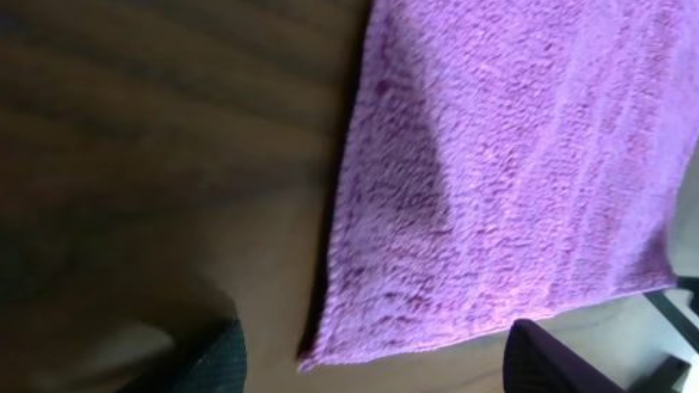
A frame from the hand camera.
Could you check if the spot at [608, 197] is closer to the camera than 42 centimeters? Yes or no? Yes
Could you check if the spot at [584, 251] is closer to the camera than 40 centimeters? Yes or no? Yes
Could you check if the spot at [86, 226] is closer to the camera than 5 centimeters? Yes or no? No
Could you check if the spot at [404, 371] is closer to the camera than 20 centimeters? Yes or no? Yes
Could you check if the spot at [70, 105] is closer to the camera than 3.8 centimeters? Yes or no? No
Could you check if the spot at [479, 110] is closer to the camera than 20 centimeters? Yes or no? Yes
